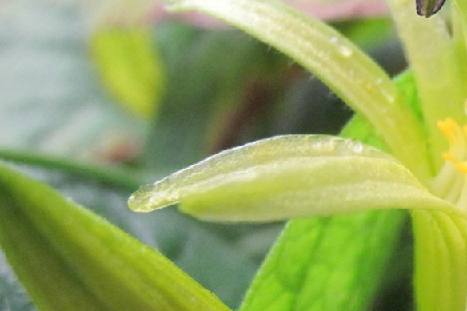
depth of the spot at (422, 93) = 11.1 cm
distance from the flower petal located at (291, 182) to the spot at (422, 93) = 2.5 cm
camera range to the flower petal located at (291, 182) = 9.0 cm
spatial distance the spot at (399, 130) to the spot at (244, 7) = 1.5 cm
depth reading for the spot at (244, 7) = 10.7 cm
